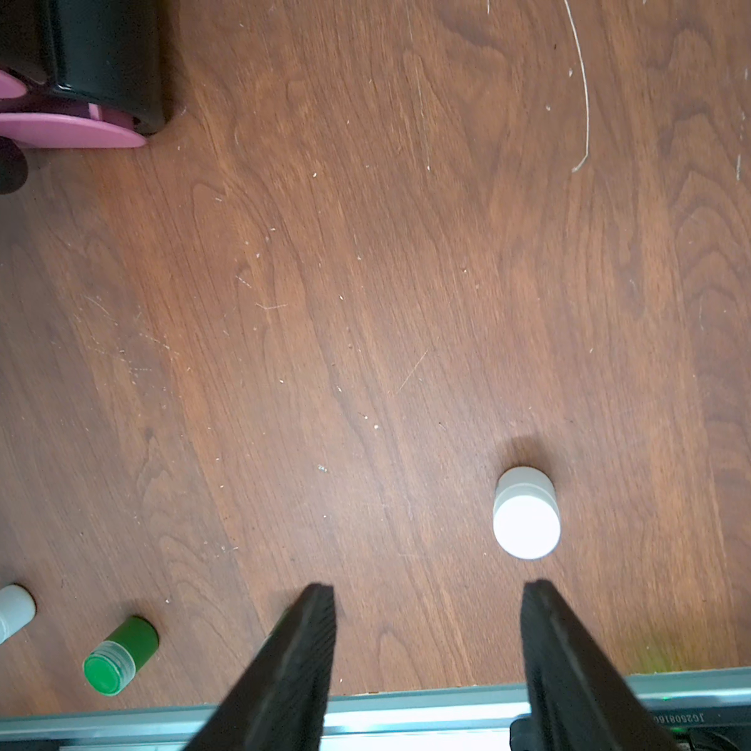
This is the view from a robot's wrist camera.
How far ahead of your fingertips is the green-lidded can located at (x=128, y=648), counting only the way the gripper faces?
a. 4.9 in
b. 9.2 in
a
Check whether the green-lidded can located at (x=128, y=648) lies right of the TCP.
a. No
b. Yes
a
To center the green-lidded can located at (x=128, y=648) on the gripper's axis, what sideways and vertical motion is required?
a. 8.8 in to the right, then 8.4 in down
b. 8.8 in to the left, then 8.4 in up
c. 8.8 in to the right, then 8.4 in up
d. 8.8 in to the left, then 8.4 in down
d
